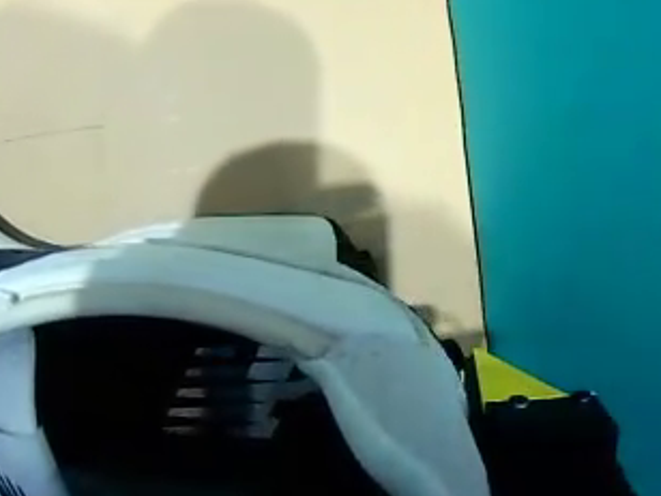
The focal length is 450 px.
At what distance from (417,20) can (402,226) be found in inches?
3.41

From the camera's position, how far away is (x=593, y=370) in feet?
0.39

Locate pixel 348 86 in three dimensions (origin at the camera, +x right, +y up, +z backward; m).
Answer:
(0.006, 0.062, -0.169)

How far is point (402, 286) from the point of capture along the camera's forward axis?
0.18 metres

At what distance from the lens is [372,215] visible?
17.6 cm

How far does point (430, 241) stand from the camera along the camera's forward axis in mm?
181

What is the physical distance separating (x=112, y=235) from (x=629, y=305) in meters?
0.17

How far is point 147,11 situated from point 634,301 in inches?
7.66

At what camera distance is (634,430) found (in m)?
0.10

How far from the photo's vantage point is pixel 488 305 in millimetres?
182

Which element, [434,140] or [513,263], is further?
[434,140]

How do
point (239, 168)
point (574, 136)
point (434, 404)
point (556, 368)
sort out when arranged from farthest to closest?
point (239, 168)
point (556, 368)
point (574, 136)
point (434, 404)

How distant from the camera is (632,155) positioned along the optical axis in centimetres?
9.0

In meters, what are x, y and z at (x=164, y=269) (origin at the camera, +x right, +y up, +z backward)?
(-0.031, -0.005, -0.080)

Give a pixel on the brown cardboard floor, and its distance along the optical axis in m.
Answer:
(181, 18), 0.156 m

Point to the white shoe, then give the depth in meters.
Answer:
[181, 278], 0.079 meters

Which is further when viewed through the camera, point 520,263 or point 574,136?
point 520,263

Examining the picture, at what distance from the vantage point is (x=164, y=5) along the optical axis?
154 millimetres
